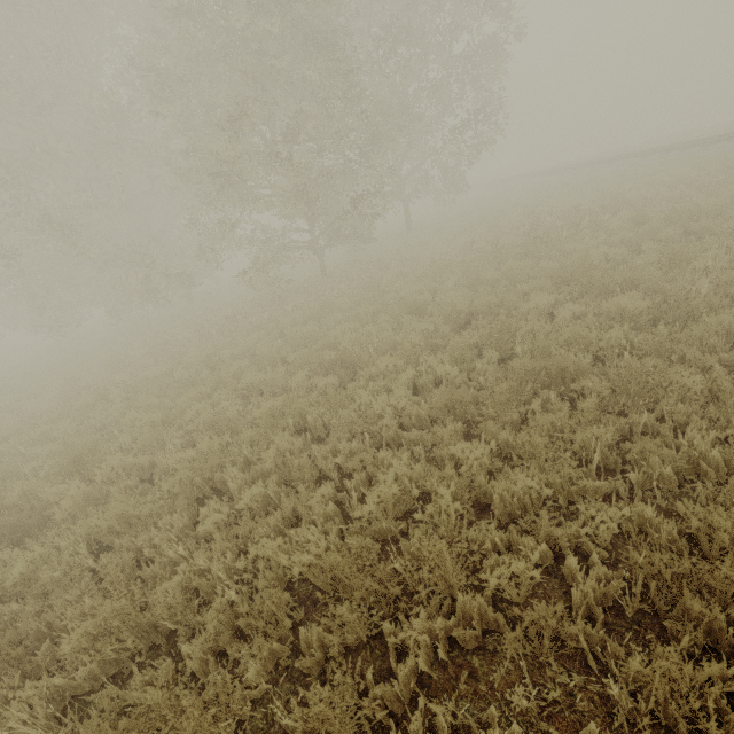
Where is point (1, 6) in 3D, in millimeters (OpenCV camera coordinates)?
(-13857, -13683, 13922)

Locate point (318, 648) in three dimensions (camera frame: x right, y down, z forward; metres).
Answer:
(-0.42, 2.44, 3.18)

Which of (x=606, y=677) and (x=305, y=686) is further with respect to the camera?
(x=305, y=686)

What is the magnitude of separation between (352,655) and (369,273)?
14.4 m

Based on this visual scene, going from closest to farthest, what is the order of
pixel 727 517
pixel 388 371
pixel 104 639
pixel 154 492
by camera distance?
pixel 727 517 → pixel 104 639 → pixel 154 492 → pixel 388 371

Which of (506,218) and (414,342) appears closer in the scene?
(414,342)

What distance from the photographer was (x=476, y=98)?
752 inches

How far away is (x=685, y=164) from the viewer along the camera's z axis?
1706 centimetres

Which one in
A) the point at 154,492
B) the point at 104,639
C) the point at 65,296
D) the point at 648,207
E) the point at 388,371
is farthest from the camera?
the point at 65,296

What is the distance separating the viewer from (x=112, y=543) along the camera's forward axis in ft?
17.4

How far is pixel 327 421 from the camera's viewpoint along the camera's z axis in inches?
250

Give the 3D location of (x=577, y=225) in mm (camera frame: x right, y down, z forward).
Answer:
(6895, -4640, 12023)

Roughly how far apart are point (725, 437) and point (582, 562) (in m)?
2.37

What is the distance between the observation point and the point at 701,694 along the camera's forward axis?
232 centimetres

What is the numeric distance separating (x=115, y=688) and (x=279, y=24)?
15.2 meters

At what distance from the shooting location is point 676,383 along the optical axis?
459cm

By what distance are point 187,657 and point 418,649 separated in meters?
2.21

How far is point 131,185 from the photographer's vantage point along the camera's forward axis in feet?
64.7

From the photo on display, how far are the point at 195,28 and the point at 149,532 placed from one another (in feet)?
45.7

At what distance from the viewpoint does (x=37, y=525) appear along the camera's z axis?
238 inches

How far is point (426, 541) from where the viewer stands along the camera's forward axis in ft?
12.1

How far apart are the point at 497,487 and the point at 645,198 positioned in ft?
54.6
